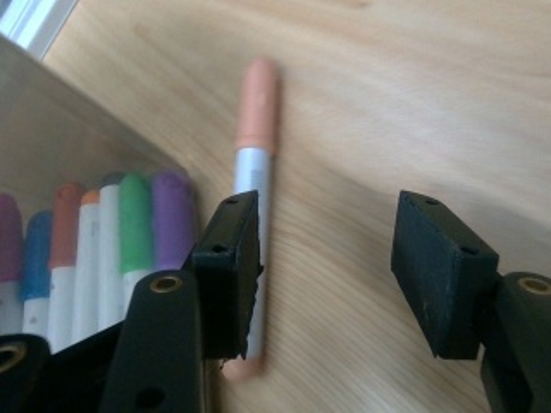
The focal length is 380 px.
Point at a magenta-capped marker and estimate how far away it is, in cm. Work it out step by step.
Position in the image: (173, 221)
Edge pixels: (153, 220), (194, 219)
Span in the image = sqrt((194 - 153)^2 + (220 - 219)^2) = 41 px
True span ≈ 1.7 cm
Distance from the camera = focal length * true span / span in the image = 380 * 1.7 / 41 = 15.8 cm
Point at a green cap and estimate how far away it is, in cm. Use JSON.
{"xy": [135, 195], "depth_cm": 16.8}
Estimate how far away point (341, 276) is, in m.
0.14
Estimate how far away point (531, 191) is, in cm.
12.1
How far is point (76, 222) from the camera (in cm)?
18.2
